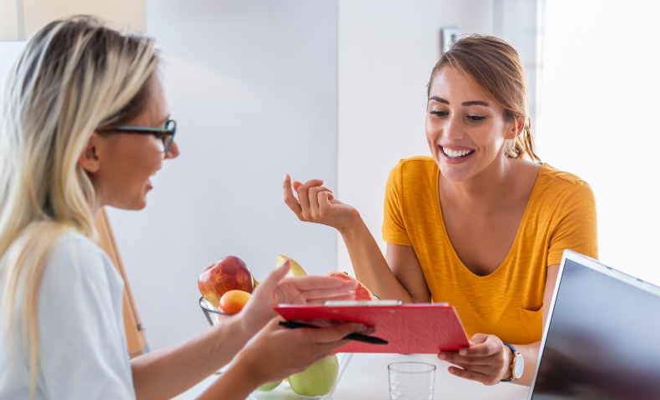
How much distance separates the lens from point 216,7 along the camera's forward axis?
91.1 inches

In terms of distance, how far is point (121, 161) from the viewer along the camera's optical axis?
814 millimetres

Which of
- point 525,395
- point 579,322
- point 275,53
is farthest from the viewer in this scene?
point 275,53

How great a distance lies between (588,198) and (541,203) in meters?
0.11

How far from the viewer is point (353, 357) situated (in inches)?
47.7

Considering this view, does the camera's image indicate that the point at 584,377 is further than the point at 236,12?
No

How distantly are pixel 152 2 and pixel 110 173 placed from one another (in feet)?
6.14

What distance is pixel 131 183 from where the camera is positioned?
2.73 ft

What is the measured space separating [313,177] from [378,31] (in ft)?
2.29

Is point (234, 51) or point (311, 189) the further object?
point (234, 51)

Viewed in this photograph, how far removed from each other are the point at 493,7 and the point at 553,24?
1.51ft

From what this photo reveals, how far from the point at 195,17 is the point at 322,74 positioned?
0.62m

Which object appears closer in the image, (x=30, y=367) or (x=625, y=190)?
(x=30, y=367)

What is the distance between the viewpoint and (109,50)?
2.57 feet

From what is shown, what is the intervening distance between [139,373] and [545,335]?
64 centimetres

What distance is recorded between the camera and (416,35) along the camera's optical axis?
282 cm

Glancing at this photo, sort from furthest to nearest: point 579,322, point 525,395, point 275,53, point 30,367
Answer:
point 275,53 > point 525,395 > point 579,322 > point 30,367

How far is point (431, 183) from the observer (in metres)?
1.61

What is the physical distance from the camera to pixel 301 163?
2.24m

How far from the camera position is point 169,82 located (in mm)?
2438

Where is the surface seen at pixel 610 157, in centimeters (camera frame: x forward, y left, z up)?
(301, -147, 23)

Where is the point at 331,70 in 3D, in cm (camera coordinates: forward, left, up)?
(216, -1, 49)

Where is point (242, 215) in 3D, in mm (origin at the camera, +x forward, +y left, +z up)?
(2376, 362, -64)
